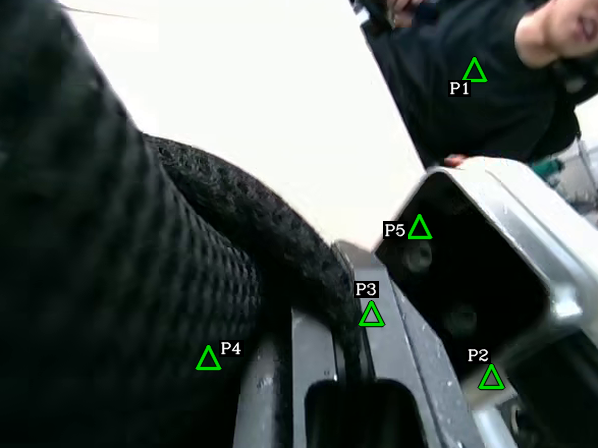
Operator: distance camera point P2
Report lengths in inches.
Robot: 3.9
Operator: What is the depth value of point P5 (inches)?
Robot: 4.4
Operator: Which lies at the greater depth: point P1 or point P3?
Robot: point P1
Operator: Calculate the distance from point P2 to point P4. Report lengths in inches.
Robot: 2.8
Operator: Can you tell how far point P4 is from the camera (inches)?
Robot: 2.5
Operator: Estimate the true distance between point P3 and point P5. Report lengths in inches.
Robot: 2.2
